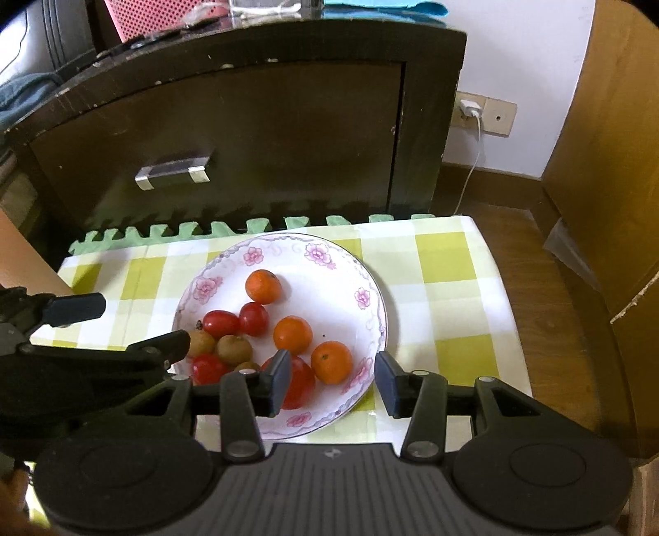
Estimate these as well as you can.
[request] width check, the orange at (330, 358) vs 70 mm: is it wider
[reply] No
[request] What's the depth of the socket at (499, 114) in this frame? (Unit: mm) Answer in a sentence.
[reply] The camera sees the socket at (499, 114) at a depth of 555 mm.
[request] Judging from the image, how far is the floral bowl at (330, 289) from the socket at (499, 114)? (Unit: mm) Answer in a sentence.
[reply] The segment joining the floral bowl at (330, 289) and the socket at (499, 114) has a length of 626 mm.
